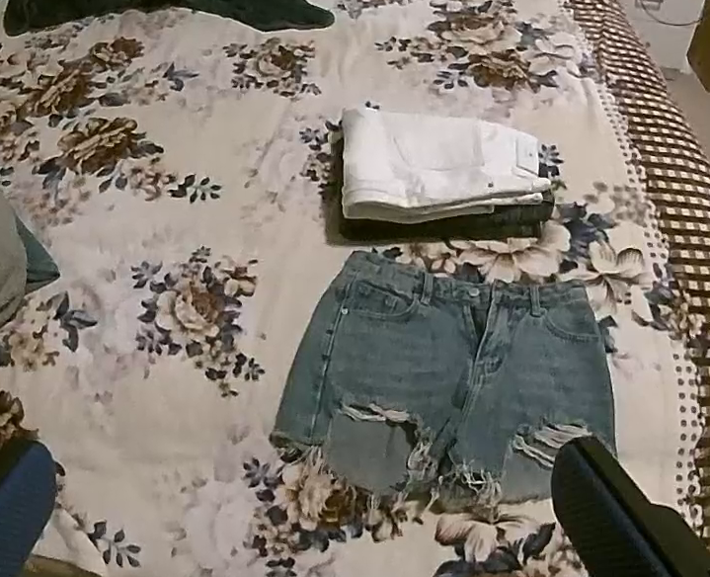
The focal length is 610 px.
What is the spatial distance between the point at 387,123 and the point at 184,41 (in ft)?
1.836

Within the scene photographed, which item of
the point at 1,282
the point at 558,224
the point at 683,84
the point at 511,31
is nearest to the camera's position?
the point at 1,282

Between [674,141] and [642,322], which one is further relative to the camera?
[674,141]

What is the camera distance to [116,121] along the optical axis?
1.032m

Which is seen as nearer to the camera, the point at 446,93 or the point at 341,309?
the point at 341,309

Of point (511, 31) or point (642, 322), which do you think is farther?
point (511, 31)

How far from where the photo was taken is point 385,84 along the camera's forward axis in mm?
1094

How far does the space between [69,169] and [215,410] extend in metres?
0.535

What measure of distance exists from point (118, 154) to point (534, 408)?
2.583 ft

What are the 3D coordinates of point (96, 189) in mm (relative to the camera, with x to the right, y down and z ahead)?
(-431, -165, 935)

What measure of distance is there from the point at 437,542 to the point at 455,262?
38.7 centimetres

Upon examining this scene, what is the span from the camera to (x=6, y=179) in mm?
948

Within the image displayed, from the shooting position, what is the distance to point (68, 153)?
0.986 meters

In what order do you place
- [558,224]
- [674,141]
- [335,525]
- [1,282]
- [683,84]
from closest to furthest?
[335,525] < [1,282] < [558,224] < [674,141] < [683,84]

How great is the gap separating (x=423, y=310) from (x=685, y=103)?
5.226 ft

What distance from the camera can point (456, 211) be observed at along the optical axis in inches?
32.58

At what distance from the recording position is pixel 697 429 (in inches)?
27.96

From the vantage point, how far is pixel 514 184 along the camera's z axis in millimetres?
836

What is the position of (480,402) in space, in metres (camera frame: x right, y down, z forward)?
(0.157, 0.142, 0.732)

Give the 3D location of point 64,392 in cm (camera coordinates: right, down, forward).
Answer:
(-38.8, 14.5, 74.0)

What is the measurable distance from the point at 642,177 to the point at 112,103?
0.988m

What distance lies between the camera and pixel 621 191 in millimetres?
927

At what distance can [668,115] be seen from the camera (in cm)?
105.2
